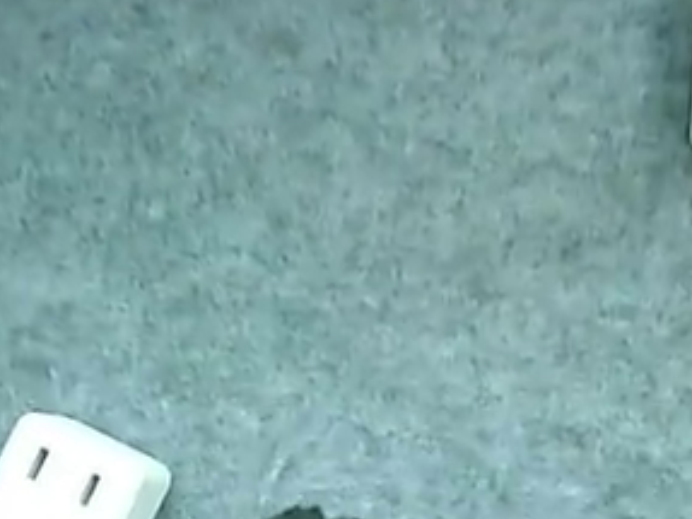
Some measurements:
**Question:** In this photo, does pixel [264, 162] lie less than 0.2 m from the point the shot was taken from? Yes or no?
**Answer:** No

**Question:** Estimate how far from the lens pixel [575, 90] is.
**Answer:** 0.255 m from the camera.

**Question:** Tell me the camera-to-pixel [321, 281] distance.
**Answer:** About 0.247 m.

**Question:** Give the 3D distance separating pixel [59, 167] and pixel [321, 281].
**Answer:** 0.069 m or so.

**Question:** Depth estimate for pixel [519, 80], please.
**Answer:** Estimated at 0.258 m.

